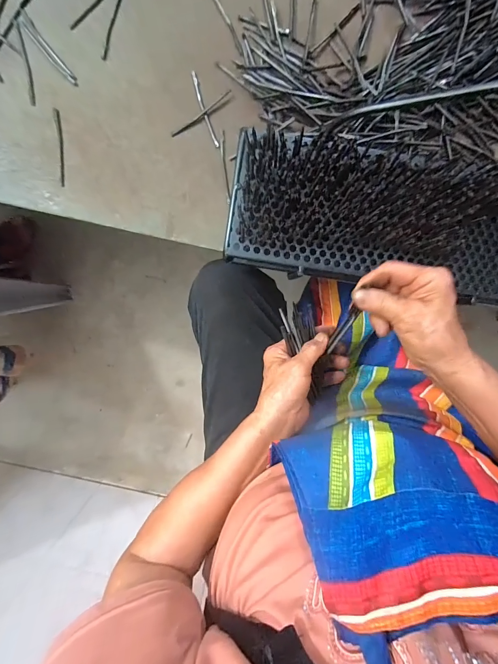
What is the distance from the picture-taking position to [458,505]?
6.94 inches

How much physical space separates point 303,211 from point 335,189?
0.043m

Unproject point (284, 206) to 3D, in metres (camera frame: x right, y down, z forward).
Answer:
(0.040, -0.142, 0.339)

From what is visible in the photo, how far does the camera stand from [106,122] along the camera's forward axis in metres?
0.400

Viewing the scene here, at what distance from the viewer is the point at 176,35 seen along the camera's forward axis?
0.385 metres

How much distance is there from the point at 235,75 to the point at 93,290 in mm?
753

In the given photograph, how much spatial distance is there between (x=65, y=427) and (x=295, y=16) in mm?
1346

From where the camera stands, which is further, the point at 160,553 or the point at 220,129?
the point at 220,129

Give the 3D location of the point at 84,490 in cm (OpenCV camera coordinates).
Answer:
(-54.8, 52.9, 99.8)

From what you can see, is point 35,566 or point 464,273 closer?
point 464,273

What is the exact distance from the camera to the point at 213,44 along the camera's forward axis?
38.8 centimetres

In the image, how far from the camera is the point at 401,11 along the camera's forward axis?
0.379 m

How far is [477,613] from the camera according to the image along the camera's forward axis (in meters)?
0.131

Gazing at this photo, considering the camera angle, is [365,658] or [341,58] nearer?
[365,658]

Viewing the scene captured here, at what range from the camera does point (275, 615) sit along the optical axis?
186 mm

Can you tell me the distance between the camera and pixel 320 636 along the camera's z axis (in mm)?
171

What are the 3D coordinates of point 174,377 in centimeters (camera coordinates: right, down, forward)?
(-25.2, 15.2, 100.5)

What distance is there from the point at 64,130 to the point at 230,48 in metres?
0.244

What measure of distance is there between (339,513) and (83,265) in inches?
37.92

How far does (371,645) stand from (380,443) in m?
0.131

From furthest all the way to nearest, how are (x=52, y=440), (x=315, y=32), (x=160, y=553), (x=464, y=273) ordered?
(x=52, y=440)
(x=315, y=32)
(x=464, y=273)
(x=160, y=553)

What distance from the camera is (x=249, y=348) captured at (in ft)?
1.363

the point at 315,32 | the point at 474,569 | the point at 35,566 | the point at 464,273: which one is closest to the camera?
the point at 474,569
